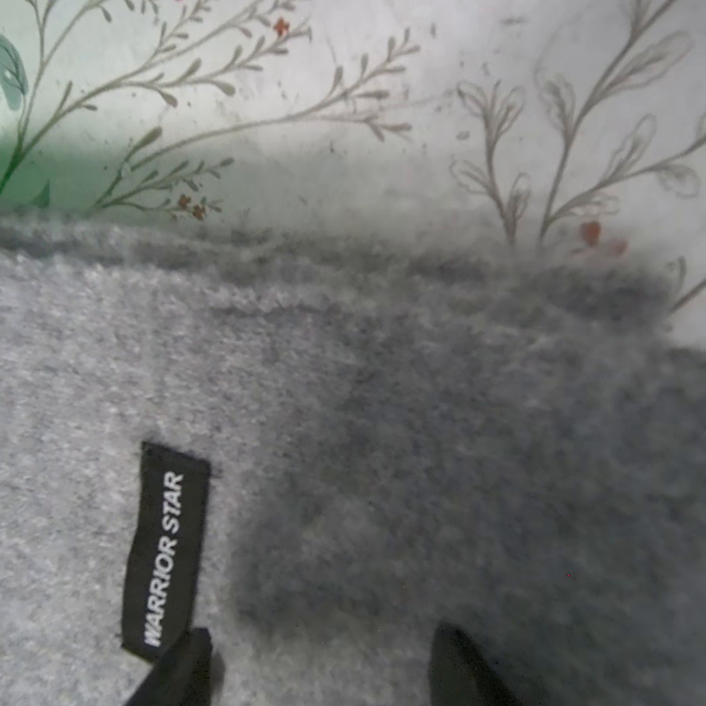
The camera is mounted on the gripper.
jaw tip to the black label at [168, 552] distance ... 4.3 centimeters
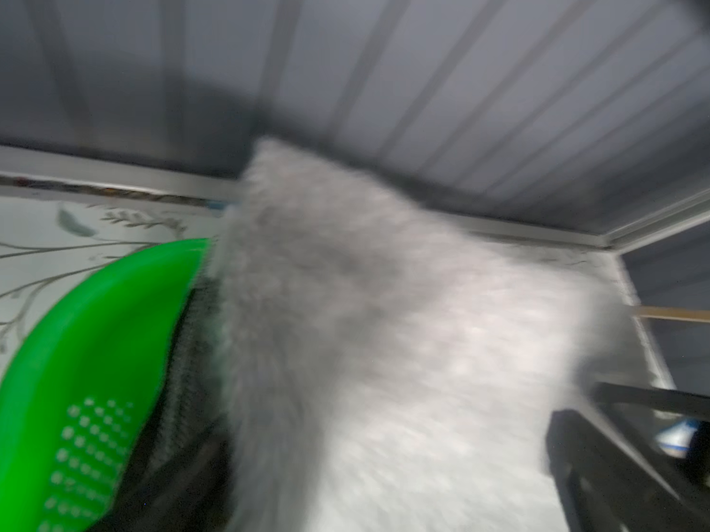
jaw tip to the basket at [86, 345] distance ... 13.2 centimeters
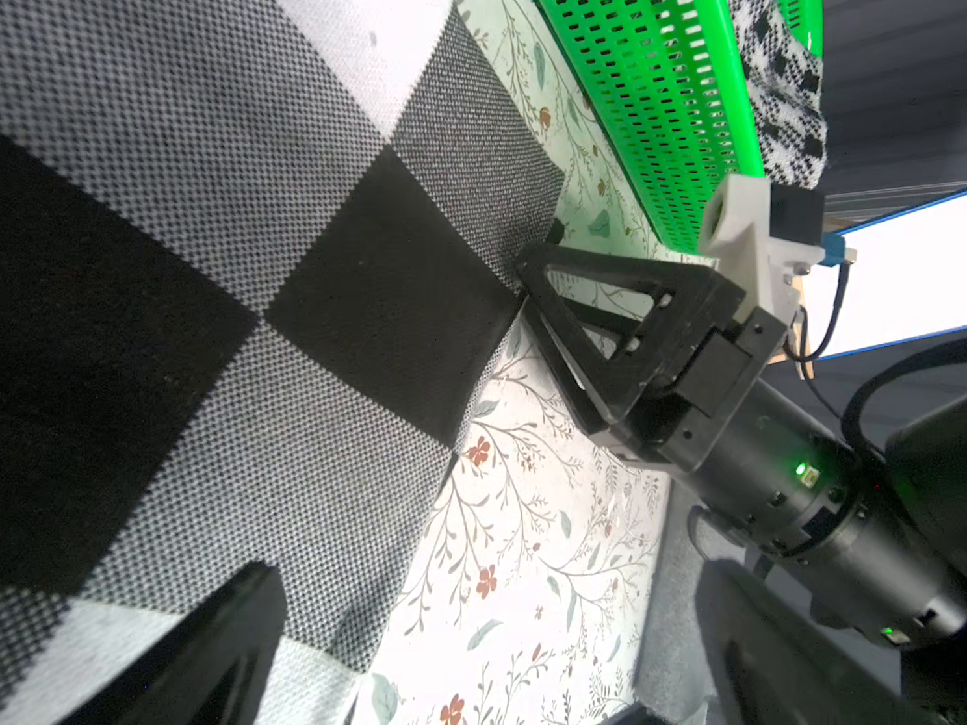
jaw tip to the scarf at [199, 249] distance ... 10.7 centimeters
